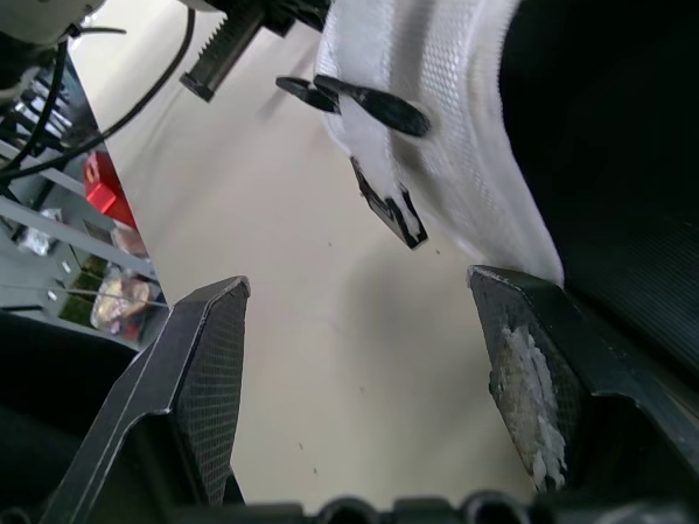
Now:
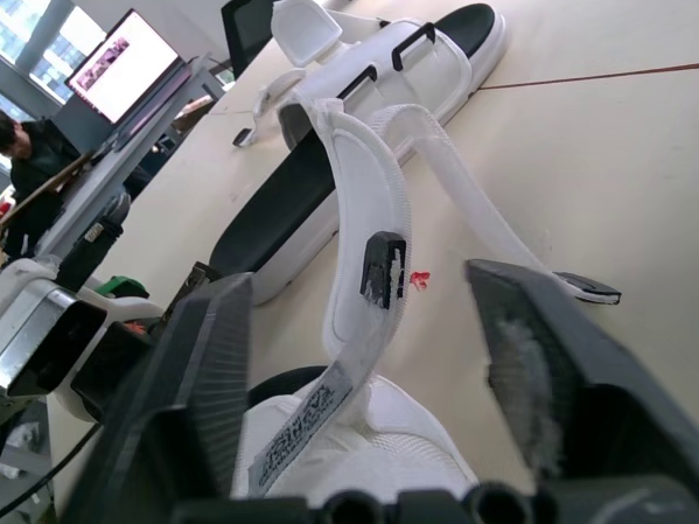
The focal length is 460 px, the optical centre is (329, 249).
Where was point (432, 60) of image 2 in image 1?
out of view
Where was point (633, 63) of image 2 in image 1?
out of view
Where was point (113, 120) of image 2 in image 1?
out of view
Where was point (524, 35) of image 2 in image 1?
out of view
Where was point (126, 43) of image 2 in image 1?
out of view
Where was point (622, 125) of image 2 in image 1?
out of view
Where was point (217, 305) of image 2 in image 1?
on the gripper
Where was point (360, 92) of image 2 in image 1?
out of view
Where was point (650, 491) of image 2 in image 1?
on the gripper
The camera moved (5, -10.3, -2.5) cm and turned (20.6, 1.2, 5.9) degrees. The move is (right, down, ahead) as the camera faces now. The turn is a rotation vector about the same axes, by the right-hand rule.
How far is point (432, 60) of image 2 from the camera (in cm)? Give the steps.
In image 1: out of view, so can't triangulate
Depth ≈ 27.9 cm
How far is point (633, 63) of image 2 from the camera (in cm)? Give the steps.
In image 1: out of view, so can't triangulate
Depth ≈ 22.5 cm
